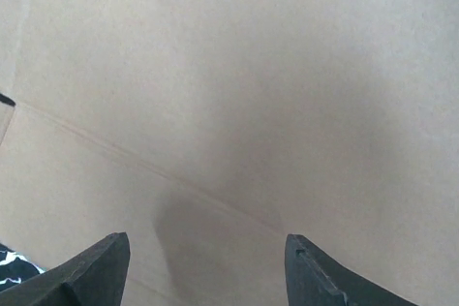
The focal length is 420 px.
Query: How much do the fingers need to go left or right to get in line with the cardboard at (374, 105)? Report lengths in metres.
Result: 0.060 metres to the right, roughly.
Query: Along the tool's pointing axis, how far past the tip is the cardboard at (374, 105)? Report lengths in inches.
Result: 1.3 inches forward.
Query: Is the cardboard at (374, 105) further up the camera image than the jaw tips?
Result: Yes.
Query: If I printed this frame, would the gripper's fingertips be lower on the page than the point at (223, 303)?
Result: No.
